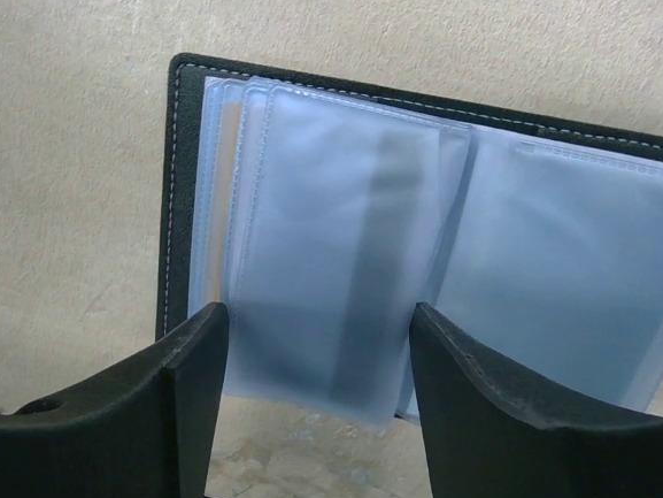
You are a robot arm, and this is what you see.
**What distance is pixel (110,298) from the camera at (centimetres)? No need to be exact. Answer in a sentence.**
Seen from the camera, pixel (110,298) lies at a depth of 17 centimetres.

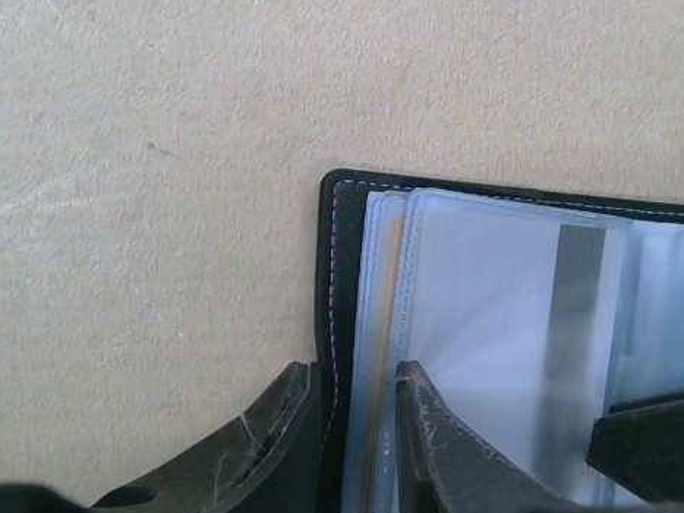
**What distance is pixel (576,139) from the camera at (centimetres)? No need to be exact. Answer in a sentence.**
Seen from the camera, pixel (576,139) lies at a depth of 17 centimetres.

